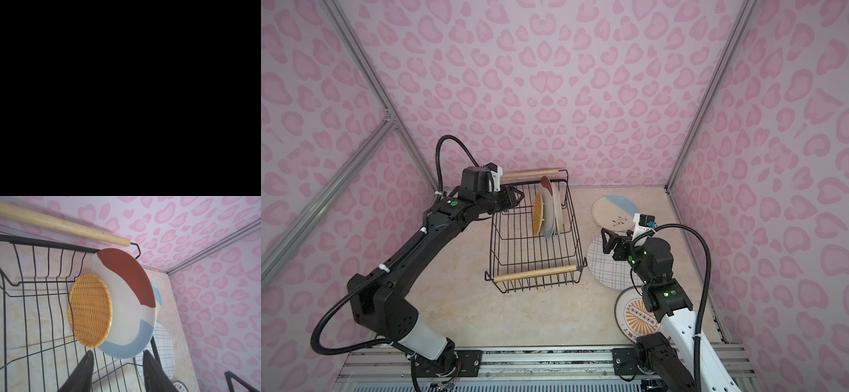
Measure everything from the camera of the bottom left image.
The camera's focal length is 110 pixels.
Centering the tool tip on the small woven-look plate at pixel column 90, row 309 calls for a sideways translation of 7.1 centimeters left.
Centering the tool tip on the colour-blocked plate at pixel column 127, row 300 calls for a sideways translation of 2.5 centimeters right.
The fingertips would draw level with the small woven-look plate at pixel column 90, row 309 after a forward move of 18.7 centimeters.
